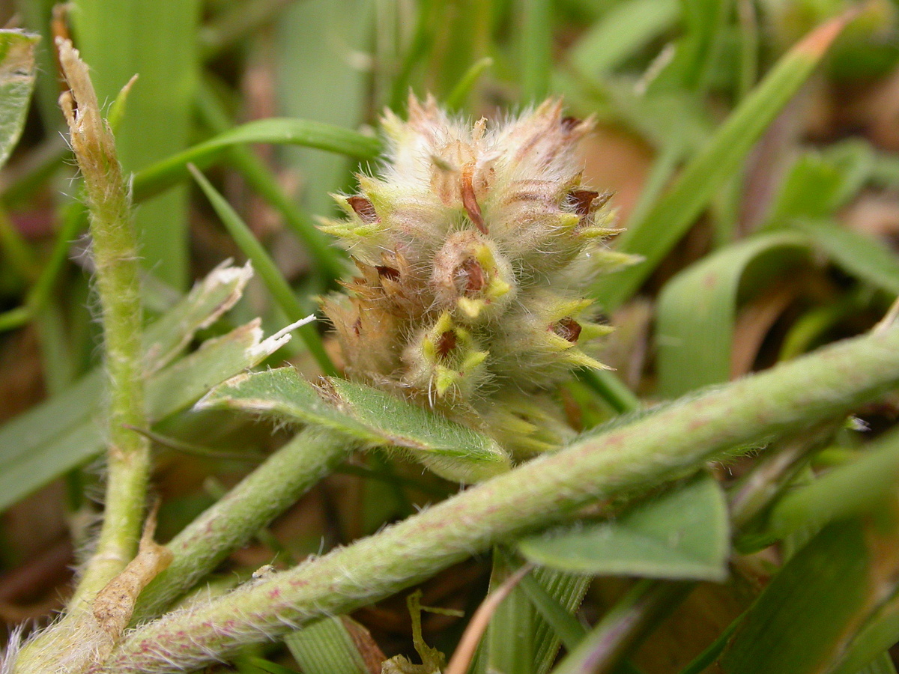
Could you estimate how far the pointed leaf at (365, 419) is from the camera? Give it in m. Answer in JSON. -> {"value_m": 0.035}
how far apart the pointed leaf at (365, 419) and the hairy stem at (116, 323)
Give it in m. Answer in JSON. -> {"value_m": 0.011}
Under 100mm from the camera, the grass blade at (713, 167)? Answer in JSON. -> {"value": true}
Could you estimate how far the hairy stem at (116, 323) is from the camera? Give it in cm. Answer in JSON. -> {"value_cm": 4.0}
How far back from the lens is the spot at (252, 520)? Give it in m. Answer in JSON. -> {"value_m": 0.039}
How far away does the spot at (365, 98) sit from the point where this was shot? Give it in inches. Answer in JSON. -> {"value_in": 2.4}
